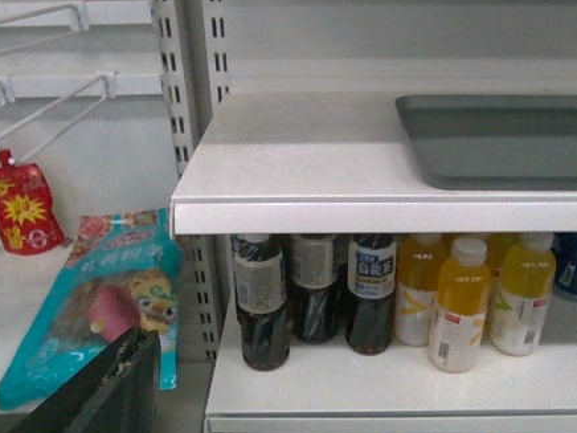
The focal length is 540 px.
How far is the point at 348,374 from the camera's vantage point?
71.5 cm

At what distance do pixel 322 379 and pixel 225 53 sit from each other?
48.7 cm

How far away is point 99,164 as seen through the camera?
2.921 ft

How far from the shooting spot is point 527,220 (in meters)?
0.496

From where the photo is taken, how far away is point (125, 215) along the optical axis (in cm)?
92.2

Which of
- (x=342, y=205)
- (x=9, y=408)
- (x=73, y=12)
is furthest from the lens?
(x=73, y=12)

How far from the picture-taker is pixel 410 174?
0.549 meters

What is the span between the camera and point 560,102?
708 mm

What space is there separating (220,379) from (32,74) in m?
0.525

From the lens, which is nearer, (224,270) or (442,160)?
(442,160)

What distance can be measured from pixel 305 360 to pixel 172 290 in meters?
0.207

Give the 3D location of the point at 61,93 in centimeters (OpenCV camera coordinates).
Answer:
(-33.7, -18.4, 81.1)

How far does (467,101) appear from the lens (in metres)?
0.715

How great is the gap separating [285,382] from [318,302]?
11.4 centimetres

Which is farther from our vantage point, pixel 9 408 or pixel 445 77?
pixel 445 77

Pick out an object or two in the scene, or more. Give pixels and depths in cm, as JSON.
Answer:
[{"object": "red packet", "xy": [21, 208], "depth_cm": 86.9}]

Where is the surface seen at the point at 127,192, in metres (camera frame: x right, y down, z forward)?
(-0.271, -0.041, 0.916)

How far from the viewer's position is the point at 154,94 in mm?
819
